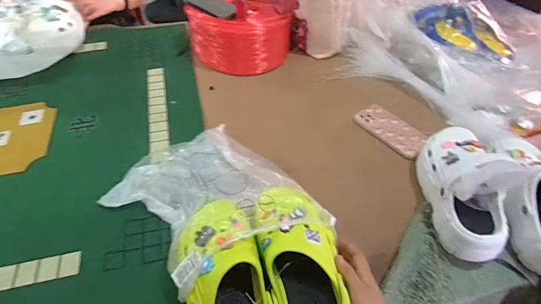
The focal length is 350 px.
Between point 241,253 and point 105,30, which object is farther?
point 105,30

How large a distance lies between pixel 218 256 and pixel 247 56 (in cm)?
58.3

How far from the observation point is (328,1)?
81.5 centimetres

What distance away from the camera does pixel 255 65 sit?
0.912m

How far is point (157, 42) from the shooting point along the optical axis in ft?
3.216

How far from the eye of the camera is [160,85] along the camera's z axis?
2.797 ft

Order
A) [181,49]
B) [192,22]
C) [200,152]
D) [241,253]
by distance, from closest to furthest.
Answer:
[241,253]
[200,152]
[192,22]
[181,49]

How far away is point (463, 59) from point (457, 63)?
1.3cm

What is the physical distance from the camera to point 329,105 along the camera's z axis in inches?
28.50

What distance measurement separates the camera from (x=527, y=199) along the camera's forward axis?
531 mm

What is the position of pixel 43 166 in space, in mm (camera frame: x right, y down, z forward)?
(-434, 28, 668)

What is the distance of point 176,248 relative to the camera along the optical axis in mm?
507

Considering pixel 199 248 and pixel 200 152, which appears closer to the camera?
pixel 199 248

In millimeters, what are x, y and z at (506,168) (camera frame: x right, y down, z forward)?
(355, 25, 523)

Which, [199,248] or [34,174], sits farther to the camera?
[34,174]

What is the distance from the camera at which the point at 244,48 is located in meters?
0.880

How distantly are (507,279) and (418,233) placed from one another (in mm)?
149

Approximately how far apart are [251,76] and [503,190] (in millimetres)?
623

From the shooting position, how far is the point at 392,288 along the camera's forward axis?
53.1 centimetres

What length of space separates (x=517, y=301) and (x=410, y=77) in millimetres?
502

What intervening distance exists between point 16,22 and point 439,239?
1.032m

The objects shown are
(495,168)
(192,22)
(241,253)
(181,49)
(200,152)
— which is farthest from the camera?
(181,49)

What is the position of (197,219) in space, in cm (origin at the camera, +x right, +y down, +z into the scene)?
(-10.5, 9.7, 50.2)
